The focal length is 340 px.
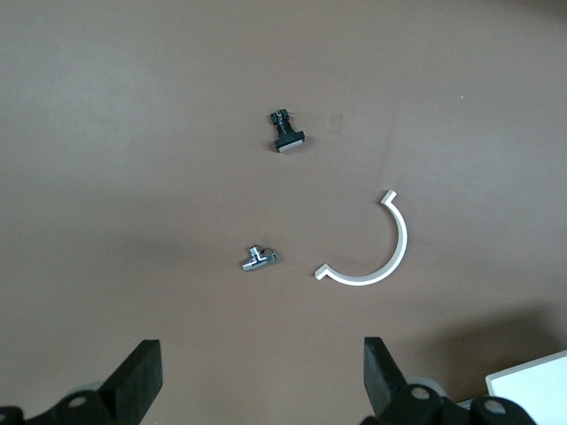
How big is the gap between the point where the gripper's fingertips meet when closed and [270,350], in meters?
0.491

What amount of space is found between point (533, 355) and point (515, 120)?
42.8 cm

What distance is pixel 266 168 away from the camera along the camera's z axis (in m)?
0.576

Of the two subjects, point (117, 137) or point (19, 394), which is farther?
point (19, 394)

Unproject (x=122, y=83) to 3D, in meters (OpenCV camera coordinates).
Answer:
(-0.266, -0.216, 0.554)

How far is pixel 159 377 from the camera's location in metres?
0.154

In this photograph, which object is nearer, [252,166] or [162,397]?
[252,166]

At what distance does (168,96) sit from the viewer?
21.98 inches

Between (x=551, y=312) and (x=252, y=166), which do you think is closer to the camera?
(x=252, y=166)

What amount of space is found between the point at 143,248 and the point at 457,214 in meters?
0.547

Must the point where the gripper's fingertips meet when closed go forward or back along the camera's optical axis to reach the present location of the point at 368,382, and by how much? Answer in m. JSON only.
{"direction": "back", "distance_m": 0.024}

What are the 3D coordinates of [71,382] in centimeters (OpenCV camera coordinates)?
(-39.3, 30.5, 62.3)

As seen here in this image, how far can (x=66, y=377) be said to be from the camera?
62.2 cm

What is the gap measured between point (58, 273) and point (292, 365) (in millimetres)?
446

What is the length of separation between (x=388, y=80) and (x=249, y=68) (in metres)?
0.228

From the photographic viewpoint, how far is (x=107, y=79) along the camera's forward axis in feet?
1.815

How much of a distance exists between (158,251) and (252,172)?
21.3 cm

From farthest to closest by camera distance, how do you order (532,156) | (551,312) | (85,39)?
(551,312)
(532,156)
(85,39)

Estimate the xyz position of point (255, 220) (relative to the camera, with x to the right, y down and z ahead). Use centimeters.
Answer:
(-5.2, 0.8, 58.8)

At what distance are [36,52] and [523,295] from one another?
923mm

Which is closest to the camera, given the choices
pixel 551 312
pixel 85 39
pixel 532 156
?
pixel 85 39

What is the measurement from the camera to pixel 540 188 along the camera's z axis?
58.7 centimetres

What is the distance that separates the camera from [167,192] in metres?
0.579

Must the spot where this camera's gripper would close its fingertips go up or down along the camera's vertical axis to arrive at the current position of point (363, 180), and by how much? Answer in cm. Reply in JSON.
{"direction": "up", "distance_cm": 12.4}

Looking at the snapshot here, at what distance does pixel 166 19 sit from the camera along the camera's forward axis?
542mm

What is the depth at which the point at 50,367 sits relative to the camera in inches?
24.33

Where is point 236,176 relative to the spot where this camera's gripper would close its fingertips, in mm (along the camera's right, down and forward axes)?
(-74, -129, 413)
